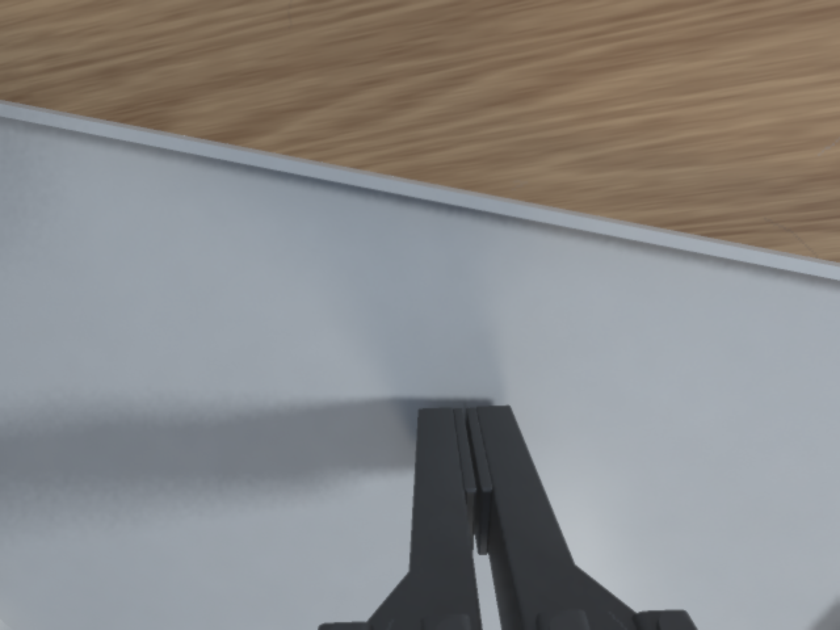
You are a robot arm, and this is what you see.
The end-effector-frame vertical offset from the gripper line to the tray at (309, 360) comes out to 2 cm up.
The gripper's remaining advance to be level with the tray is 1 cm.
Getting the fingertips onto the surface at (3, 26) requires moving 10 cm to the left, 9 cm up and 3 cm forward.
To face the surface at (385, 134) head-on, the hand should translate 2 cm to the left and 7 cm up.
